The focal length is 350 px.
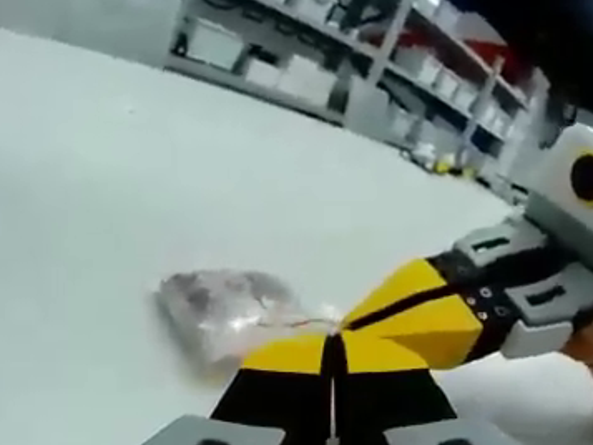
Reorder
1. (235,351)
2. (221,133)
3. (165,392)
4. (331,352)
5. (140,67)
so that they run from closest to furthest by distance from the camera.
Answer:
1. (331,352)
2. (165,392)
3. (235,351)
4. (221,133)
5. (140,67)

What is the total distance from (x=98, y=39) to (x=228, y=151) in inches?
38.50

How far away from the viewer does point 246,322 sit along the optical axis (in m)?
0.167

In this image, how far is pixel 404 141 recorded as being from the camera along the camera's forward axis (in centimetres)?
323.3

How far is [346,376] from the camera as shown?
8.5 cm

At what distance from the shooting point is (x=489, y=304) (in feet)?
0.412

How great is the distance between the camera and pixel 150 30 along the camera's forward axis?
3.535 feet

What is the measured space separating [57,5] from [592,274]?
275.4 cm

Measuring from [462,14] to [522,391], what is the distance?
4183 mm

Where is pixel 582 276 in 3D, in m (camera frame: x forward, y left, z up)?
(0.128, -0.136, -0.031)

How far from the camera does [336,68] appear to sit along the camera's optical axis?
10.073 ft

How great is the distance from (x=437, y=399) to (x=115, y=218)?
23.2 cm

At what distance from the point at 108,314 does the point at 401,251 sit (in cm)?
32.3

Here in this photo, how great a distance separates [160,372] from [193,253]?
10.8 cm

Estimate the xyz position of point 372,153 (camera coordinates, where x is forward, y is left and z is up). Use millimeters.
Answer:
(1079, -240, 216)

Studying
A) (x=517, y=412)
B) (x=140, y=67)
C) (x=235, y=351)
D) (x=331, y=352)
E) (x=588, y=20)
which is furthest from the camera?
(x=588, y=20)

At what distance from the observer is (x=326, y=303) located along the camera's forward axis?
24.8 cm

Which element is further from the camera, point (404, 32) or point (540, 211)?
point (404, 32)

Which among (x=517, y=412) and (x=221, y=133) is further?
(x=221, y=133)

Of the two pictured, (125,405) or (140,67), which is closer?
(125,405)

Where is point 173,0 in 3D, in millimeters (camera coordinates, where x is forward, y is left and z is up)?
(1074, 487, 807)

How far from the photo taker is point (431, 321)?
0.408 ft

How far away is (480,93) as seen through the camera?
334.9 cm
